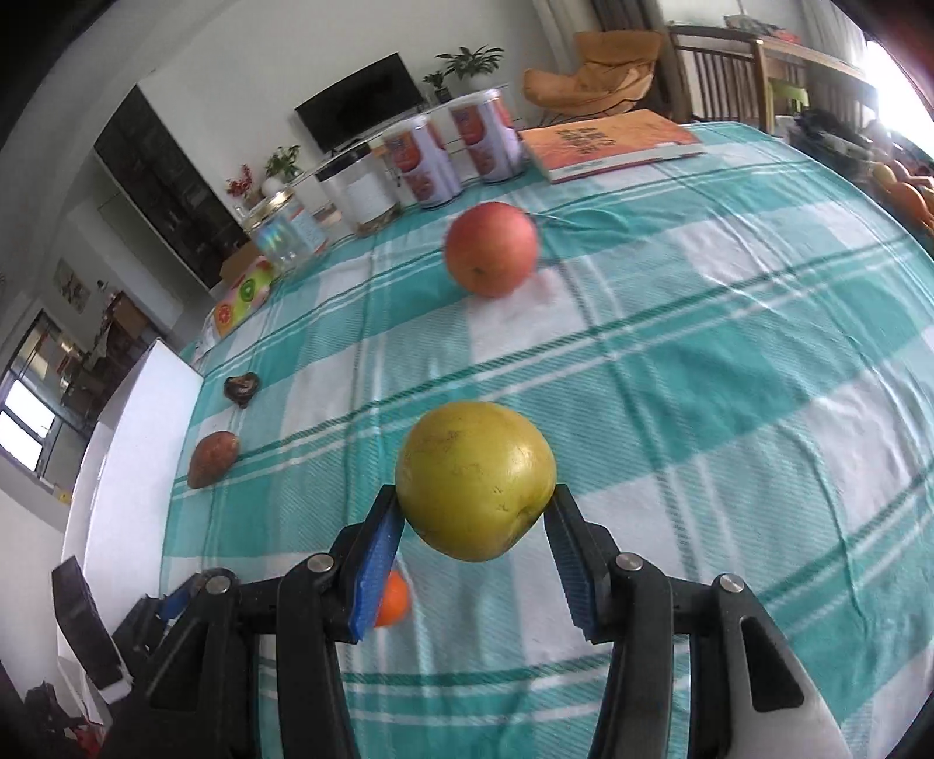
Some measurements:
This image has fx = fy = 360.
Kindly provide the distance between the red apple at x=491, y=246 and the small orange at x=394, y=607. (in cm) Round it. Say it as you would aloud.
Twenty-one centimetres.
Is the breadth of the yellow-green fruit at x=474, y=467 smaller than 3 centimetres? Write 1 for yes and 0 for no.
0
